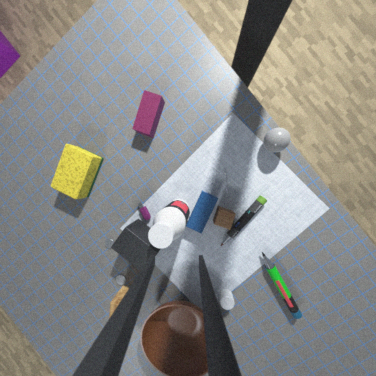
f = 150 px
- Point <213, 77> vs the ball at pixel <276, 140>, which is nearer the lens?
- Checking point <213, 77> against the ball at pixel <276, 140>, the one with less depth is the ball at pixel <276, 140>.
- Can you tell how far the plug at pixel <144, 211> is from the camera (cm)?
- The plug at pixel <144, 211> lies at roughly 31.9 cm from the camera.
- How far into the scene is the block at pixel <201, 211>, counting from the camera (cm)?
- Measured from the camera, the block at pixel <201, 211> is 29.5 cm away.
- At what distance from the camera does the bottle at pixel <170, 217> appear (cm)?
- Relative to the camera, the bottle at pixel <170, 217> sits at a depth of 20.5 cm.
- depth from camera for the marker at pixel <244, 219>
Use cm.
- The marker at pixel <244, 219> is at a depth of 29.5 cm.
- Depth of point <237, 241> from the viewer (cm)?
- As far as I can tell, point <237, 241> is 31.6 cm from the camera.
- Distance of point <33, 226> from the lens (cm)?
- From the viewpoint of this photo, point <33, 226> is 35.9 cm away.
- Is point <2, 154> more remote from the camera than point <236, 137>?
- yes
